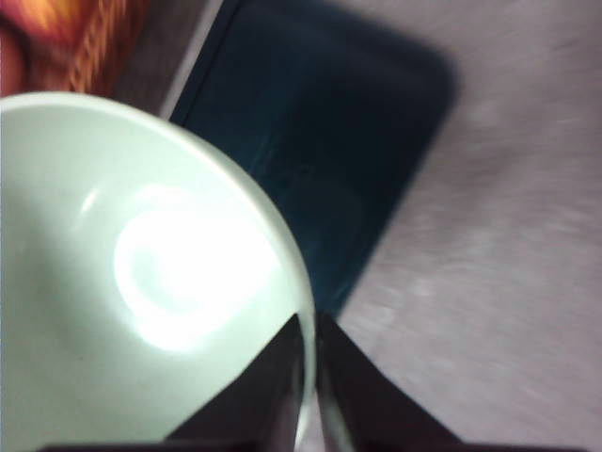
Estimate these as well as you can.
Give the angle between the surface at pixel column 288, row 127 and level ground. 1°
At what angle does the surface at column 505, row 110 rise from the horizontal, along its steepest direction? 0°
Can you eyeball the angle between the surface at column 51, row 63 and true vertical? 88°
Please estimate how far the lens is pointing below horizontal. 78°
